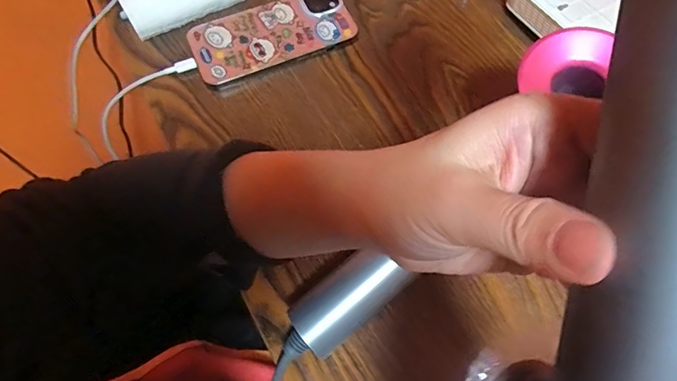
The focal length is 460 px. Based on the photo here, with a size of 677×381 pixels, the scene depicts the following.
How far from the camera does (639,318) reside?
100 mm

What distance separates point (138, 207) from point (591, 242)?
0.272m

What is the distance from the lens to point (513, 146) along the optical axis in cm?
13.5

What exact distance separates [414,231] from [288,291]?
0.195 metres

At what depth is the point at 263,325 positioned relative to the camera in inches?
12.54

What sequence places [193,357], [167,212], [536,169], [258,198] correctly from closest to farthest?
[536,169] → [258,198] → [167,212] → [193,357]

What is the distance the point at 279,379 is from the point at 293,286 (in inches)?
2.33

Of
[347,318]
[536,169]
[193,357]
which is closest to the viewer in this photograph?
[536,169]

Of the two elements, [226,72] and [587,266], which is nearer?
[587,266]

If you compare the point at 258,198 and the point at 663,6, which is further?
the point at 258,198

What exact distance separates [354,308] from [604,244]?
0.205 metres

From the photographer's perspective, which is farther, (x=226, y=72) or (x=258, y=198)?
(x=226, y=72)

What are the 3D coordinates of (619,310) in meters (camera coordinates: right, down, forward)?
(0.063, 0.027, 0.102)

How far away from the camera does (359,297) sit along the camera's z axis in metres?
0.287

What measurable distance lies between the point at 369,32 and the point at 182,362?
0.358 metres

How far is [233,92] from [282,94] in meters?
0.042

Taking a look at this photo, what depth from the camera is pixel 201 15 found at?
1.388 feet

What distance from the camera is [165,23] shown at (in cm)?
41.2

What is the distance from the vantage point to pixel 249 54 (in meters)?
0.397

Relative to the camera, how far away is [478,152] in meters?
0.141

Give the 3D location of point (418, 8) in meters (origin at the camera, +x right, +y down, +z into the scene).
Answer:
(0.077, -0.173, 0.429)

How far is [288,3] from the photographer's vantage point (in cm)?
41.9

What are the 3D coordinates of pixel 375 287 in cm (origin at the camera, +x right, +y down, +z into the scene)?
(2.3, 6.0, 28.7)
